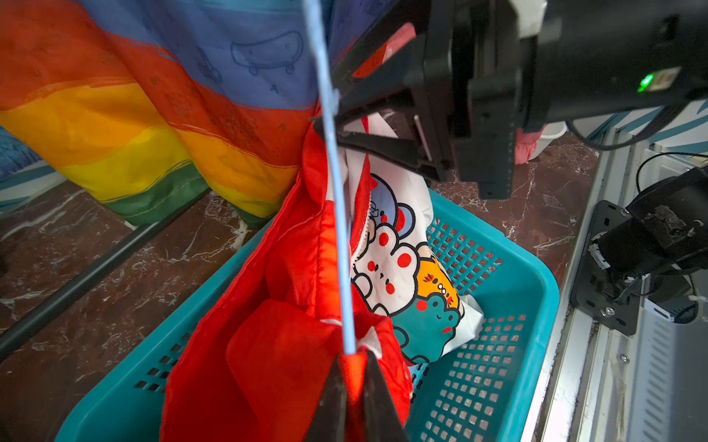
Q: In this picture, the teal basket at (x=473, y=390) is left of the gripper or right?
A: Right
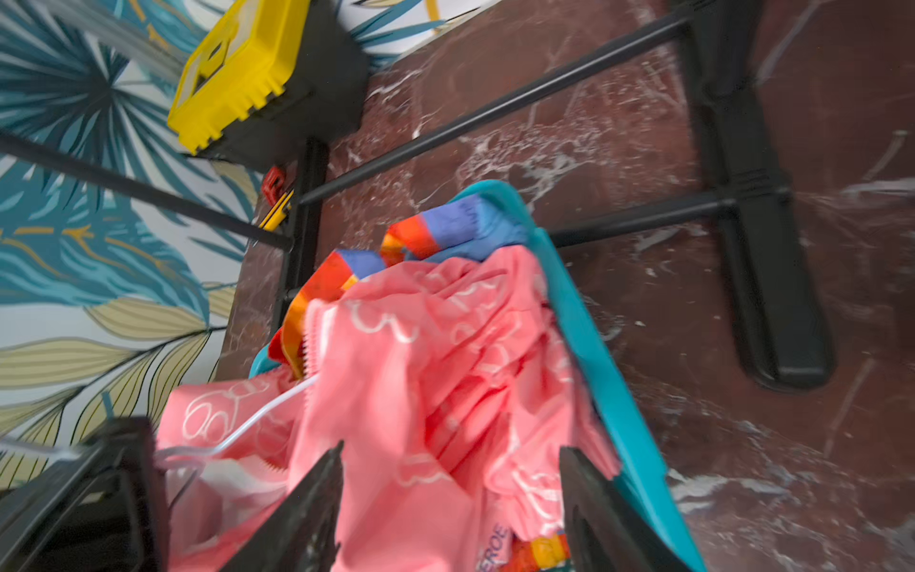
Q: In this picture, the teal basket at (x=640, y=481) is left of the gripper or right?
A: Right
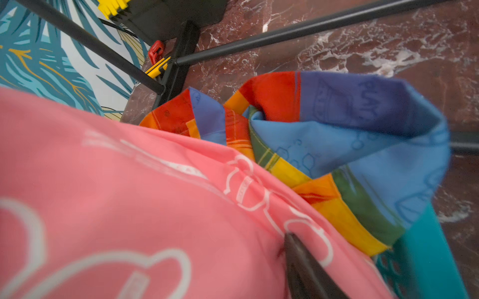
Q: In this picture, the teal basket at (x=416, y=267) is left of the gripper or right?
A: Right
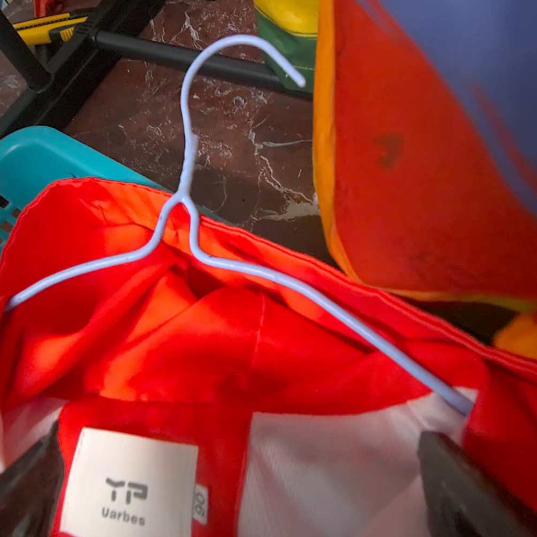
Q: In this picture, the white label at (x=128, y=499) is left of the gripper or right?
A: Left
